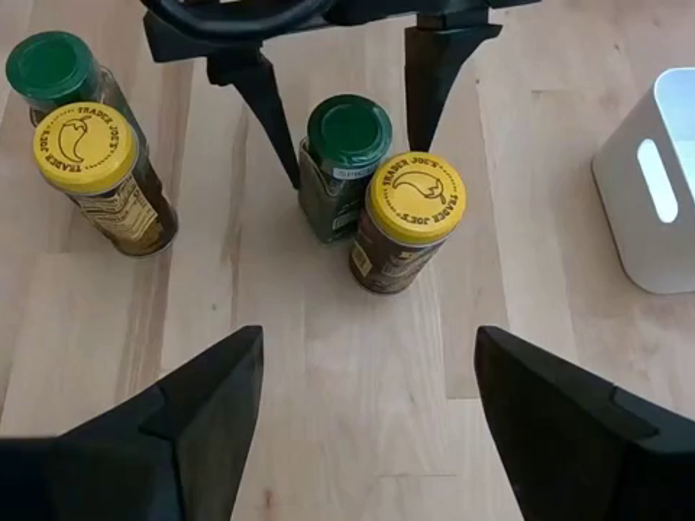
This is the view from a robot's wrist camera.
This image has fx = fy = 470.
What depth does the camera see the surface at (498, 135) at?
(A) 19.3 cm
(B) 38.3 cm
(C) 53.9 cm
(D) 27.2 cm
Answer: B
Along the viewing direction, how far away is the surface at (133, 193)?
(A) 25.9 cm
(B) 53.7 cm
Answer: A
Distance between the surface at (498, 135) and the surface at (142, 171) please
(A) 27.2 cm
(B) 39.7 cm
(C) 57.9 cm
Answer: A
